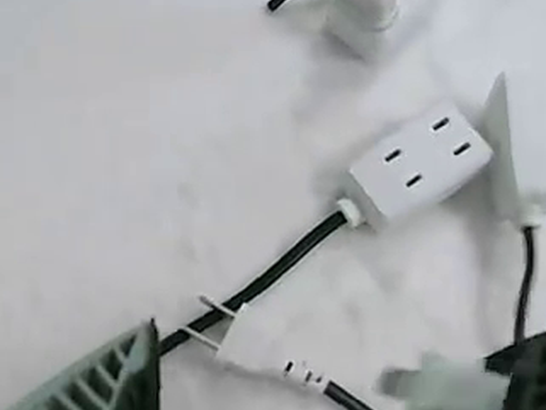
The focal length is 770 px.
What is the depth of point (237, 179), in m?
0.271
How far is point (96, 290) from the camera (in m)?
0.261
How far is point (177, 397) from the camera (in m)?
0.252
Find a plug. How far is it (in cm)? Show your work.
Pixel: (436, 153)
Opposite edges: (358, 205), (471, 130)
Size in the image = √((471 − 358)² + (205 − 130)²) = 136 px
Actual size ≈ 4.6 cm
Distance = focal length × actual size ÷ size in the image = 770 × 4.6 ÷ 136 = 26.0 cm
